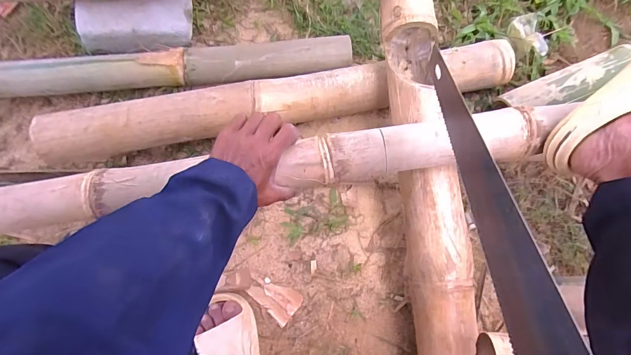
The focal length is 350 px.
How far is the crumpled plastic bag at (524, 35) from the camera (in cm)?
71.6
